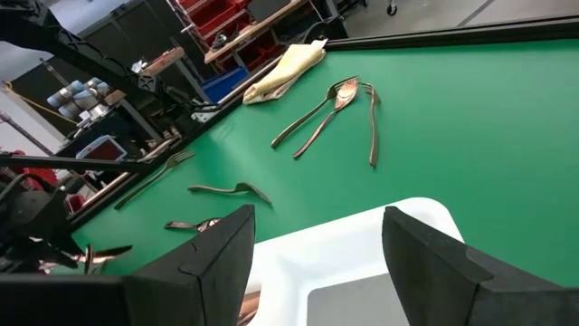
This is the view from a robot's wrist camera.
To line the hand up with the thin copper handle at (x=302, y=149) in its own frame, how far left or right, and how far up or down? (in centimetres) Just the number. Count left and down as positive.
[-0.5, 6.7]

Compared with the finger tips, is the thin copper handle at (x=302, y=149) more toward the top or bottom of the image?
top

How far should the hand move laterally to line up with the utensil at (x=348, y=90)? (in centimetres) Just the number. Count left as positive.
-7.7

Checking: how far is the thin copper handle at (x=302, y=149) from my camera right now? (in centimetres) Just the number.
40.5

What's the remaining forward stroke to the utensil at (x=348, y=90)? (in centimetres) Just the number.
36.1

